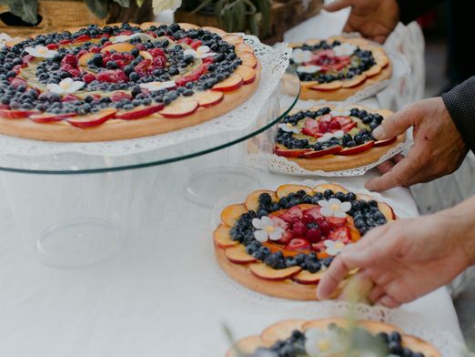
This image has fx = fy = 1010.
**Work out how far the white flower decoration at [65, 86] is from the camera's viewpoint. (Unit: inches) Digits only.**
52.0

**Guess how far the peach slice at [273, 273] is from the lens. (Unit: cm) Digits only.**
121.7

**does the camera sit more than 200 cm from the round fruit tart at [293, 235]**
no

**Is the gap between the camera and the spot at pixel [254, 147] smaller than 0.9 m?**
no

